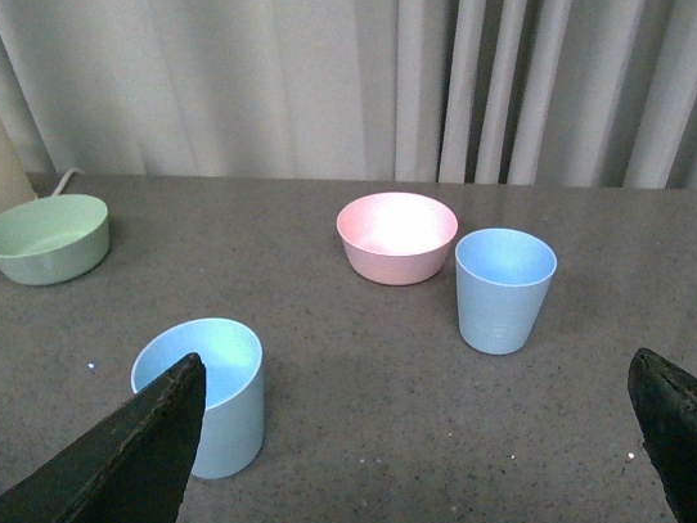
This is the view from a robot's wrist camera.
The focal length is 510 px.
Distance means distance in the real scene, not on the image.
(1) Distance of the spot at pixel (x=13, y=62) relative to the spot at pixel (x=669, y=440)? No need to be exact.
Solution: Roughly 80 cm.
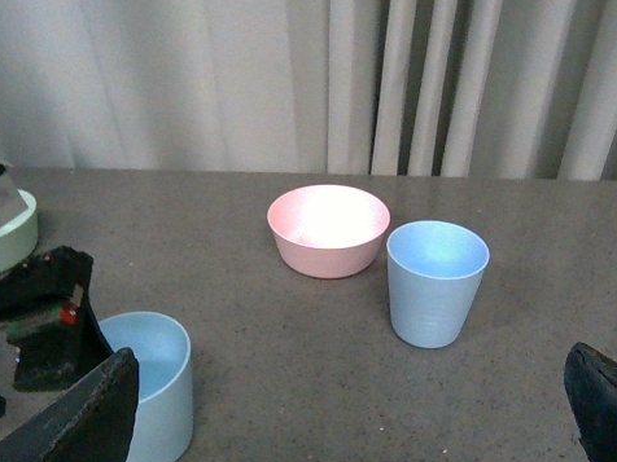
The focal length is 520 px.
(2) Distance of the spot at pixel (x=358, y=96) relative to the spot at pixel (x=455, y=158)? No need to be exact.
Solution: Roughly 15 cm.
